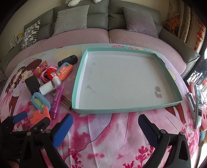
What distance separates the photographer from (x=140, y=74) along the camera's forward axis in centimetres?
22.9

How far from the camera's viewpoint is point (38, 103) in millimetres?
146

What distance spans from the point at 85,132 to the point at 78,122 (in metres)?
0.026

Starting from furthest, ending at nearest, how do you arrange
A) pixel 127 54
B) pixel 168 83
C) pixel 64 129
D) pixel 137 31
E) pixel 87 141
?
pixel 137 31 → pixel 127 54 → pixel 168 83 → pixel 87 141 → pixel 64 129

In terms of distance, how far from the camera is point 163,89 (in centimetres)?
19.9

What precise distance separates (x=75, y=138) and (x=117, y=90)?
149mm

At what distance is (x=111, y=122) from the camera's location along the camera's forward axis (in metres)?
0.156

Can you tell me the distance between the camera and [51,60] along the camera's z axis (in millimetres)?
283

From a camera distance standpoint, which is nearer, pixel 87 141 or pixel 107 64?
pixel 87 141

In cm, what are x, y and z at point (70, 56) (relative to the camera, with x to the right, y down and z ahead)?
(-12.2, -12.1, 24.2)

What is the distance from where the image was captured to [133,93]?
193 mm

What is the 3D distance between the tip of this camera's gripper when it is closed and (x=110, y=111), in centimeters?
2.1

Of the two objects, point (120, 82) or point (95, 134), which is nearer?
point (95, 134)

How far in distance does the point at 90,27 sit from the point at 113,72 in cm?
82.4

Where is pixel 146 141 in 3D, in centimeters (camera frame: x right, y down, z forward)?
(8.9, 10.7, 12.8)

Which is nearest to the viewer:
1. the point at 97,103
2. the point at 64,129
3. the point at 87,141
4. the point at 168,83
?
the point at 64,129

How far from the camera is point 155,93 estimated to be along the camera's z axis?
0.633 feet

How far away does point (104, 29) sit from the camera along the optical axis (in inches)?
27.25

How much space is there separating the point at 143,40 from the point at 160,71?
38.1 centimetres

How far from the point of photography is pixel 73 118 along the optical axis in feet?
0.518

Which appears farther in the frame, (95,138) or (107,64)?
(107,64)

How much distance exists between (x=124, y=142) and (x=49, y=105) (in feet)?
0.602

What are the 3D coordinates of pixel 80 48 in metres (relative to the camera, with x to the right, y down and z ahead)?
(-0.118, -0.205, 0.330)

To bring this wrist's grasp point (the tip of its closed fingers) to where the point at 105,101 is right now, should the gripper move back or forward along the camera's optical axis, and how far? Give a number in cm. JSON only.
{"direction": "forward", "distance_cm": 5.3}

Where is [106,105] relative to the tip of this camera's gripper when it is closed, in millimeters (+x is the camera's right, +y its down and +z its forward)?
(4, -5, 47)

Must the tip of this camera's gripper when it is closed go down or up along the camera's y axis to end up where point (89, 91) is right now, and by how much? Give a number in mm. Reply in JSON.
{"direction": "up", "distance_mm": 35}

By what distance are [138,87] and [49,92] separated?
0.802 ft
